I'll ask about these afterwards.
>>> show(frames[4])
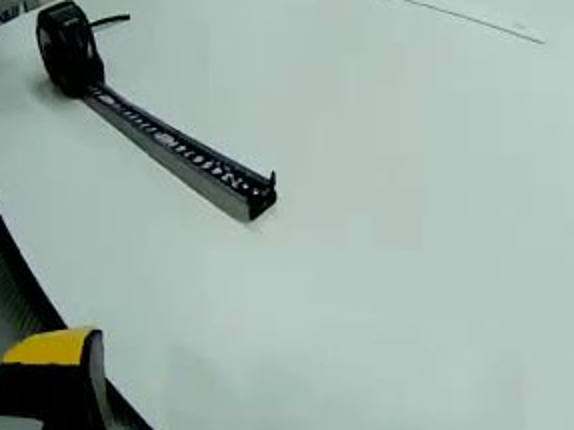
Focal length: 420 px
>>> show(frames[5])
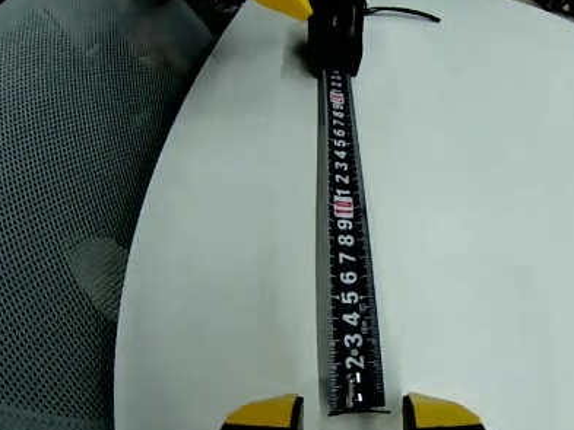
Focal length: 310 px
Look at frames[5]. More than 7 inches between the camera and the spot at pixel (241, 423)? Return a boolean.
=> False
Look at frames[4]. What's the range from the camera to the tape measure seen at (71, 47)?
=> Close to 13.3 inches.
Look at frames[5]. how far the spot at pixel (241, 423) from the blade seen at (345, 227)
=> It comes to 4.1 inches.
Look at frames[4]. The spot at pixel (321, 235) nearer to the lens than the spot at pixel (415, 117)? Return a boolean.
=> True
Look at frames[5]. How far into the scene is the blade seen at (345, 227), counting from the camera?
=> It's roughly 6.1 inches from the lens.
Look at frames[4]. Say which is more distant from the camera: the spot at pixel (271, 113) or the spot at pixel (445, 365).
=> Farther: the spot at pixel (271, 113)
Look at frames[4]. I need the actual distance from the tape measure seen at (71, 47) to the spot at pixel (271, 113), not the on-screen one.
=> Just about 8.0 inches.
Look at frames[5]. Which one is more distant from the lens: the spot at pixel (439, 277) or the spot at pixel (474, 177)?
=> The spot at pixel (474, 177) is the more distant one.
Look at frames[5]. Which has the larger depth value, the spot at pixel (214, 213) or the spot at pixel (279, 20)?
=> The spot at pixel (279, 20).
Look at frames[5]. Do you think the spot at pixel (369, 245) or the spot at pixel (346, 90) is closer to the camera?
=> The spot at pixel (369, 245) sits closer.
